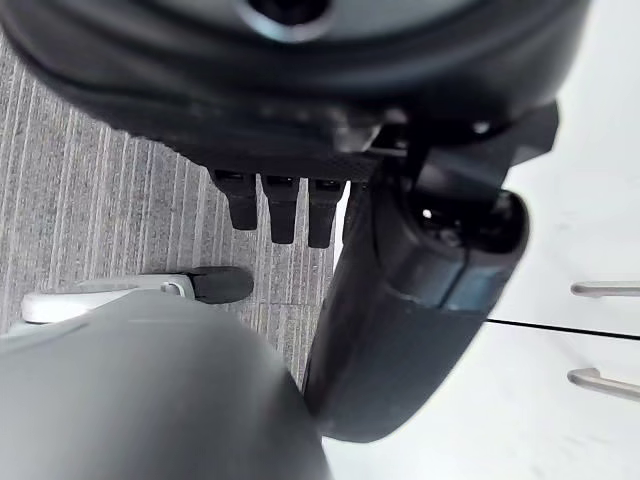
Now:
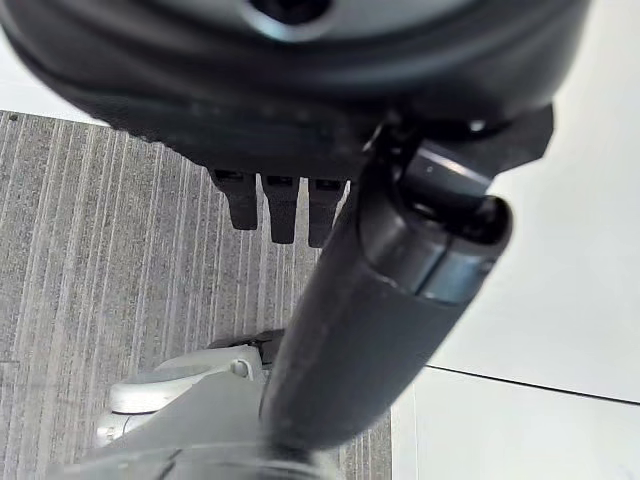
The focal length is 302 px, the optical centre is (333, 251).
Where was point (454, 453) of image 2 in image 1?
hidden
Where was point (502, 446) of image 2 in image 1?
hidden
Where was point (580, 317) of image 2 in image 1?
hidden
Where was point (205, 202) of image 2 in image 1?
hidden
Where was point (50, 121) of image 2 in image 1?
out of view
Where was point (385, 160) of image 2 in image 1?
on the gripper
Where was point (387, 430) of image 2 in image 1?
hidden
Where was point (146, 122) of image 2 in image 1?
on the gripper
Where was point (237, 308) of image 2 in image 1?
[171, 238]
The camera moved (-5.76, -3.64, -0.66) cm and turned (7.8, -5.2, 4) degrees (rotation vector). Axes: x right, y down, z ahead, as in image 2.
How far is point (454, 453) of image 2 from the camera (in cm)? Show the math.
Same point in image 1: hidden, so can't triangulate
Depth ~ 49.0 cm
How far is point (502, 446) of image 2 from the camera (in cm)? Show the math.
Same point in image 1: hidden, so can't triangulate
Depth ~ 39.3 cm
